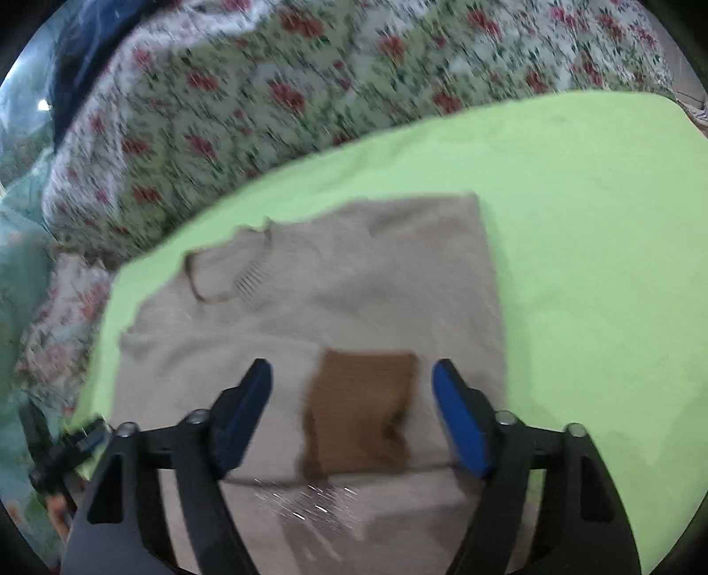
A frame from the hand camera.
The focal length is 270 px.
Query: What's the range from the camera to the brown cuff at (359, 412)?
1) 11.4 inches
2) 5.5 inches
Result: 2) 5.5 inches
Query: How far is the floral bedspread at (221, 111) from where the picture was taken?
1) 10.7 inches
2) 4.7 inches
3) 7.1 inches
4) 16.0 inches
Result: 1) 10.7 inches
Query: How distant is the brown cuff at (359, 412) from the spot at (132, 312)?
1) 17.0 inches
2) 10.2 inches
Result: 1) 17.0 inches
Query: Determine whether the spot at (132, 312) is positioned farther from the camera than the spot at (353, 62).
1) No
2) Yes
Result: 2) Yes
